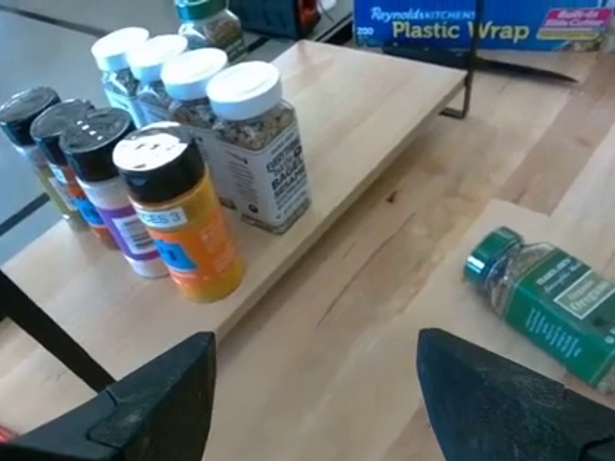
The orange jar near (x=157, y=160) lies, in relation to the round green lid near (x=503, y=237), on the left side of it in the image.
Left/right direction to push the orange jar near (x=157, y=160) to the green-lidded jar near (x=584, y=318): right.
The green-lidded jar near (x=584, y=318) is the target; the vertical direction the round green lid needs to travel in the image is down.
